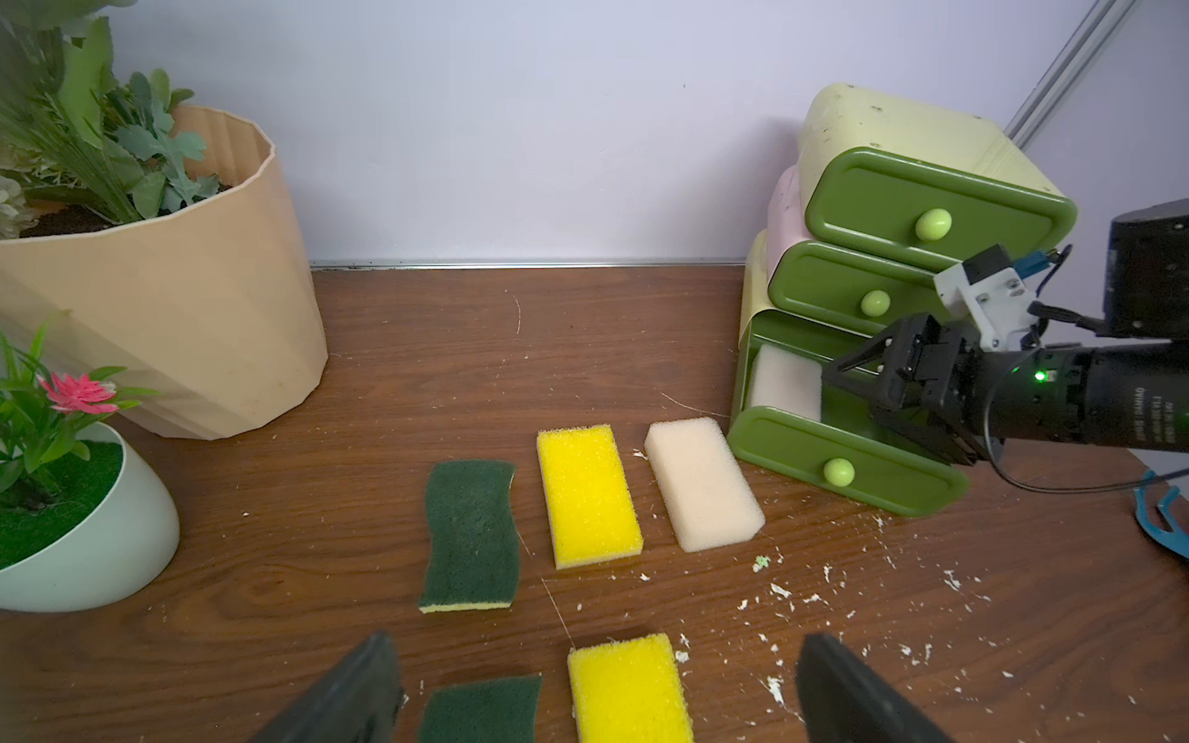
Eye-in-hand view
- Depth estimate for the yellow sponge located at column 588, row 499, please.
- 34.5 centimetres from the camera.
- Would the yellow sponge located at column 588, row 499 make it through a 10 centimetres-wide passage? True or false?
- True
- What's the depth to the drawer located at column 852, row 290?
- Its depth is about 41.6 centimetres.
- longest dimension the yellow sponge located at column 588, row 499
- It comes to about 11.1 centimetres.
